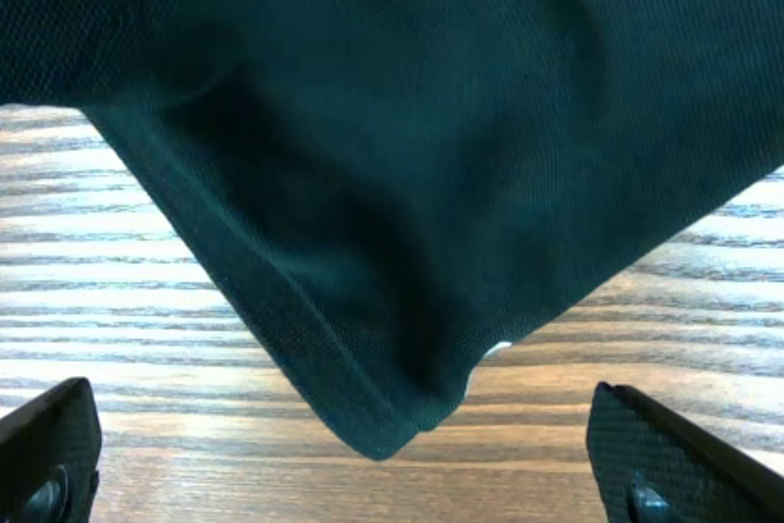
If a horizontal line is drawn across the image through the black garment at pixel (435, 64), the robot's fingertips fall below it.
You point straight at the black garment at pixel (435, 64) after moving 1.5 centimeters to the right and 4.4 centimeters up.
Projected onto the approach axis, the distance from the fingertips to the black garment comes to 4.5 centimeters.
